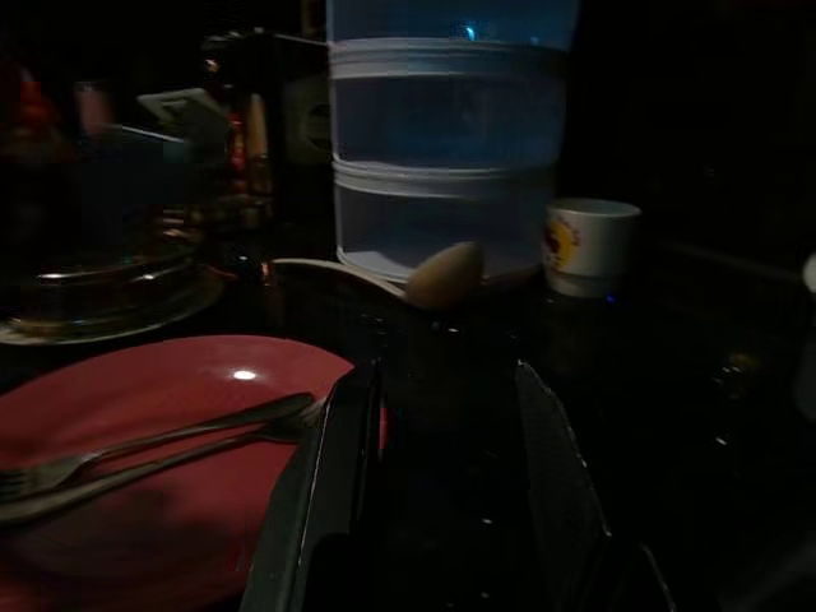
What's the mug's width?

3.0 inches

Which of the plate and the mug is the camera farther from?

the mug

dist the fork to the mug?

16.9 inches

